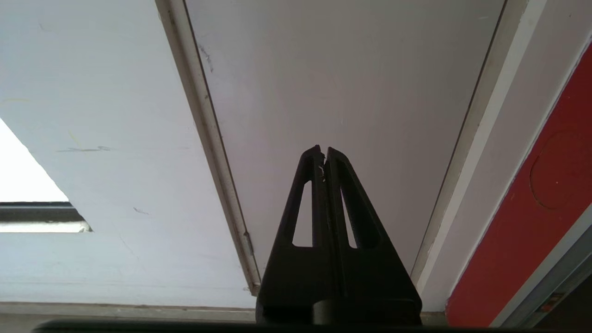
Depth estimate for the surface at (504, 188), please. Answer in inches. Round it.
25 in
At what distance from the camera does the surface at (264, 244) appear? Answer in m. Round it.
0.89 m
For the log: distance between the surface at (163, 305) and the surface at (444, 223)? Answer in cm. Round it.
104 cm
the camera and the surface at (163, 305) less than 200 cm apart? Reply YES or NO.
YES
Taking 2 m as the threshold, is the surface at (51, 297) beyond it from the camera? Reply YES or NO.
NO
